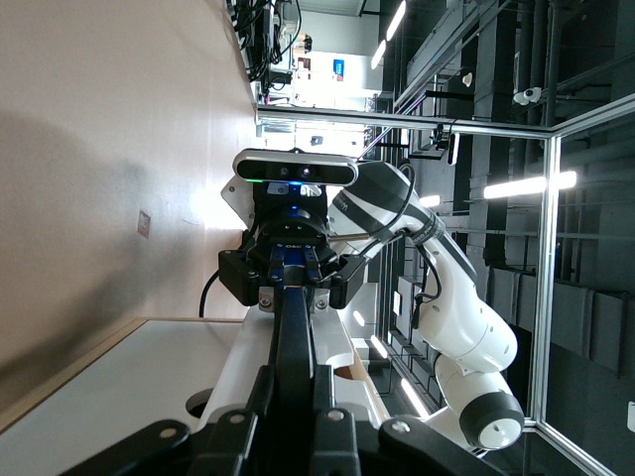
Input: Of the point at (98, 331) and the point at (543, 232), is the latter farther from the camera?
Output: yes
Input: distance from camera to the point at (280, 404)? Reply in plain English.
Output: 0.140 metres or so.
Input: Distance of the point at (44, 215) from camera < 0.4 metres?
Output: yes
Input: Range to the point at (284, 332)? Reply in plain English.
Output: Close to 0.168 metres.
Input: Need depth of the point at (151, 327) from the camera. Reply in plain English.
Output: That's 0.354 metres.
